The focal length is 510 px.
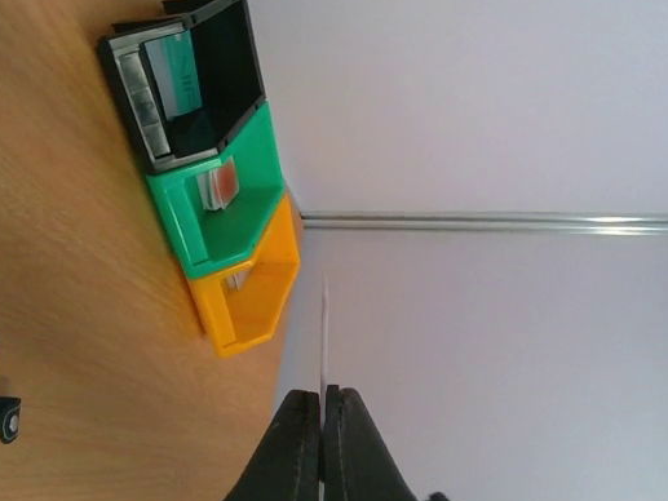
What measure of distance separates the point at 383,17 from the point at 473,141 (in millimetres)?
258

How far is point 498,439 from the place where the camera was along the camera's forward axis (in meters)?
0.78

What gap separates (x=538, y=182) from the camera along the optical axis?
83.3cm

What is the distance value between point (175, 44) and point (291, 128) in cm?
30.2

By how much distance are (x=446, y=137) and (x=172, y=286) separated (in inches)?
17.82

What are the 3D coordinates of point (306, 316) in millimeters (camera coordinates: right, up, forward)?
(-50, -121, 927)

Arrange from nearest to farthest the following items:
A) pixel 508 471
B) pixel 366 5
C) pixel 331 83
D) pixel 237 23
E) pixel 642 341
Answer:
pixel 237 23 < pixel 366 5 < pixel 331 83 < pixel 508 471 < pixel 642 341

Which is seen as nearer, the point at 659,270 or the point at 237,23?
the point at 237,23

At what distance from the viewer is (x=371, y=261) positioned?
3.159ft

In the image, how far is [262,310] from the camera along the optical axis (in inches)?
24.86

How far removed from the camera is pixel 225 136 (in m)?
0.47

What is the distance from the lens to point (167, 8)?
48.6cm

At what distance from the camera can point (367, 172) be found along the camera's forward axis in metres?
0.86

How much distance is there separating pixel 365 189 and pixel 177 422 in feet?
1.70

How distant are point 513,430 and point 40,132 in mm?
742

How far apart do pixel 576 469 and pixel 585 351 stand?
17.9 centimetres

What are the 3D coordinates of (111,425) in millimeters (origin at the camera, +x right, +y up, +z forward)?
(-196, -154, 442)

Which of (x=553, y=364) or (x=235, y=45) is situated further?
(x=553, y=364)

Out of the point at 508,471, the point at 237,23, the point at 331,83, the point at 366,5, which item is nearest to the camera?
the point at 237,23

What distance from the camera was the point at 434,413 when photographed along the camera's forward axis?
0.82 meters

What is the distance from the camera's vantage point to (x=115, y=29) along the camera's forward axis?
0.42 m

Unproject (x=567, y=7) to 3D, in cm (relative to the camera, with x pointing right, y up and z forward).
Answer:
(24.7, 25.7, 53.1)

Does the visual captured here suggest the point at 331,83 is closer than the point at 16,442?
No
